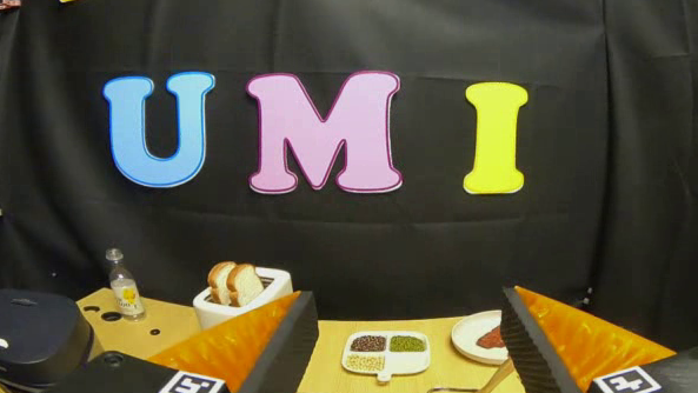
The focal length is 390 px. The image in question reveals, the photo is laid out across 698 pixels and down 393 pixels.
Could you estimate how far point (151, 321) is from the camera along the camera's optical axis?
0.770 m

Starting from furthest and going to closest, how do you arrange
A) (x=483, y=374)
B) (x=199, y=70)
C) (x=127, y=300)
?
1. (x=199, y=70)
2. (x=127, y=300)
3. (x=483, y=374)

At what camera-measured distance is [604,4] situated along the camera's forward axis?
32.21 inches

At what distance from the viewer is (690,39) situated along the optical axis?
0.561m

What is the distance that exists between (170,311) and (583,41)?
1.391m

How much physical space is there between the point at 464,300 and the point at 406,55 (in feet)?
2.343

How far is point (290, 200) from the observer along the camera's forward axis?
0.870 meters

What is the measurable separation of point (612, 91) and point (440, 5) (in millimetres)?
568

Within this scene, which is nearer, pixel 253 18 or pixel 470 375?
pixel 470 375

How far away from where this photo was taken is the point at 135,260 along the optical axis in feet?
2.898

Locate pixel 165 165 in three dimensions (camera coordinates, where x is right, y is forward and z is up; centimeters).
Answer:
(-45.5, 85.2, 6.5)

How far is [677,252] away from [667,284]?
0.328ft

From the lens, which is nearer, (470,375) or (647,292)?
(470,375)

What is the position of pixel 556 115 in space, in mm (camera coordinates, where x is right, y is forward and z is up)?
(540, 860, 224)

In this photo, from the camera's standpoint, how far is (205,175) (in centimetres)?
86.1

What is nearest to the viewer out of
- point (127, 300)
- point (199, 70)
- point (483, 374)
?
point (483, 374)

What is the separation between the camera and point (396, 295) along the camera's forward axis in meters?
0.907

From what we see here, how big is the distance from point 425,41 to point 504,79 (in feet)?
0.756

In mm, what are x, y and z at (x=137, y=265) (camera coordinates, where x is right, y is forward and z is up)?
(-570, 885, -235)

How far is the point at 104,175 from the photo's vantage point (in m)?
0.832

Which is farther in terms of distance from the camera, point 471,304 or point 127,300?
point 471,304

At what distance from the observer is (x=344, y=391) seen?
0.559m

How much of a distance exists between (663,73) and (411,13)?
0.698 metres
